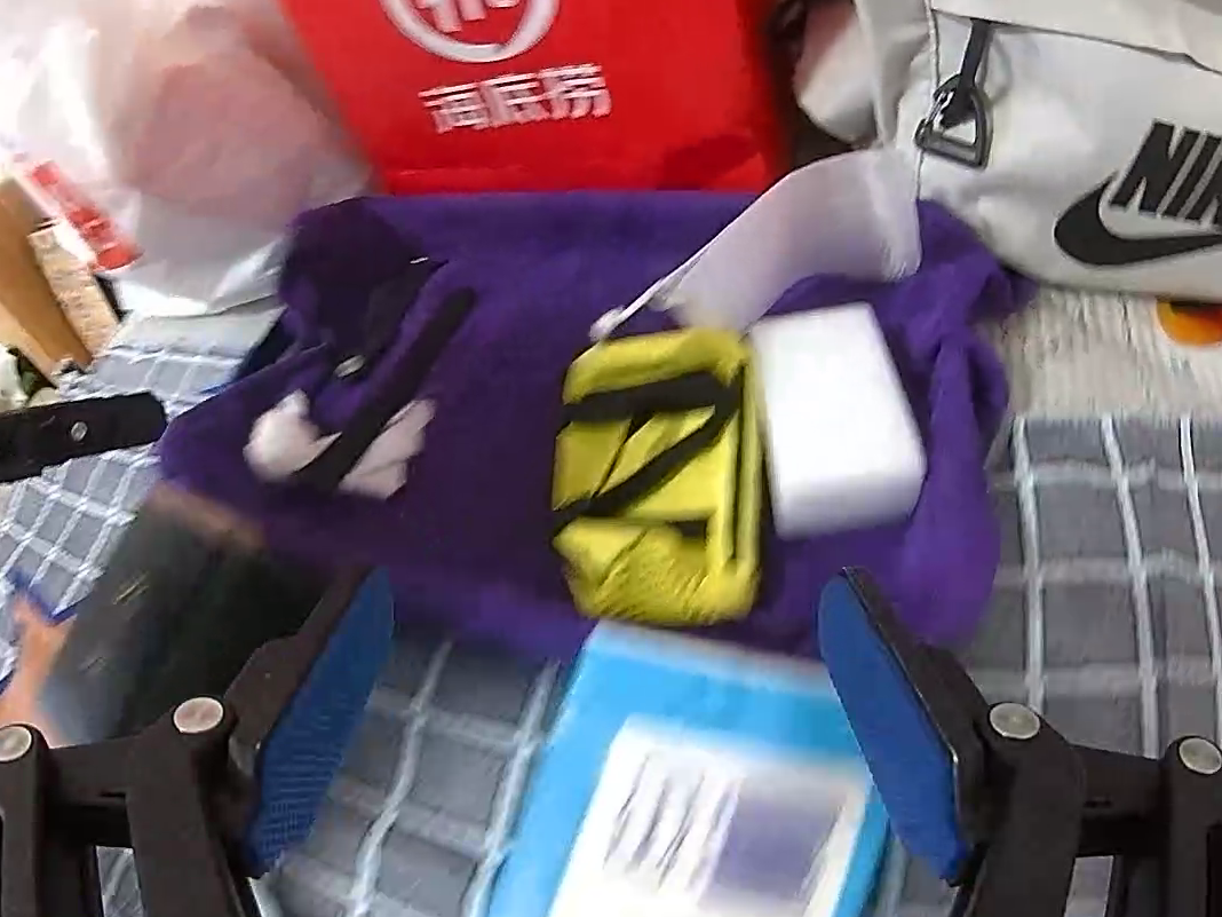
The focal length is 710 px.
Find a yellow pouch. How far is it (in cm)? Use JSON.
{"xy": [657, 468], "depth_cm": 24.5}
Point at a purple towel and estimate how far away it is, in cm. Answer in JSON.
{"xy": [466, 540], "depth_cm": 27.1}
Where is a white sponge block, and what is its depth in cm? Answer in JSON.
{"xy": [848, 463], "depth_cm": 22.1}
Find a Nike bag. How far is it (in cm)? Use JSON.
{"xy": [1147, 101], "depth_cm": 19.9}
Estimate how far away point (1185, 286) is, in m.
0.241
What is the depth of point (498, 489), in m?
0.285
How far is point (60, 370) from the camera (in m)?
0.626
